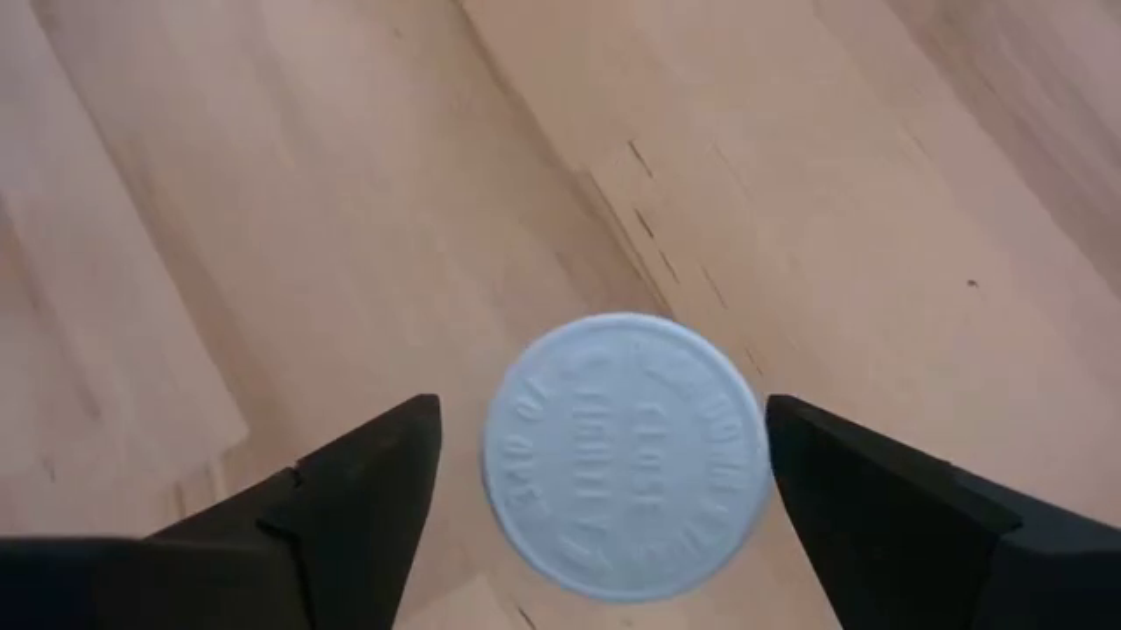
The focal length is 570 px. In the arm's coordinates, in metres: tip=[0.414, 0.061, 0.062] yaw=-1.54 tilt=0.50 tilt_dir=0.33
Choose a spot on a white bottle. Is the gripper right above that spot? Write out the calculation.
White bottle: pixel (626, 459)
Where the gripper would land: (610, 413)
Error right in the picture ≈ 0.004 m
Error up in the picture ≈ -0.006 m
Picture right, in the arm's axes = (cos(yaw), sin(yaw)) = (cos(-1.54), sin(-1.54)) = (0.031, -1.000)
Picture up, in the arm's axes = (-sin(yaw), cos(yaw)) = (1.000, 0.031)
Move = error right × picture right + error up × picture up = 0.004 × (0.031, -1.000) + (-0.006) × (1.000, 0.031) = (-0.006, -0.004) m
Target = tip + move = (0.414, 0.061) + (-0.006, -0.004) = (0.408, 0.057) m
Length of the move = √((-0.006)² + (-0.004)²) = 0.007 m
Lined up (within 0.02 m)? 0.007 < 0.02, so yes
